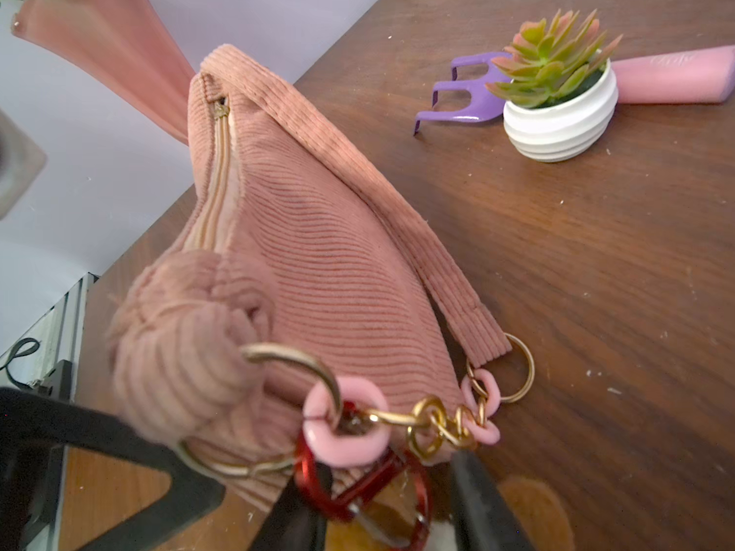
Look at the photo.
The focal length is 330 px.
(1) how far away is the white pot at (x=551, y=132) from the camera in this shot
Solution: 0.204 m.
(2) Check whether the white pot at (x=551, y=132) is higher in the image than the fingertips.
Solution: Yes.
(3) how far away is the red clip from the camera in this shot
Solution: 0.078 m.
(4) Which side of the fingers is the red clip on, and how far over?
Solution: Left 0.013 m.
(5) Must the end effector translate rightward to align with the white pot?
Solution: Yes.
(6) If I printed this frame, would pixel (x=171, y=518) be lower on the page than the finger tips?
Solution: Yes.
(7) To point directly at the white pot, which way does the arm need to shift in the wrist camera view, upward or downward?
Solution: Up.
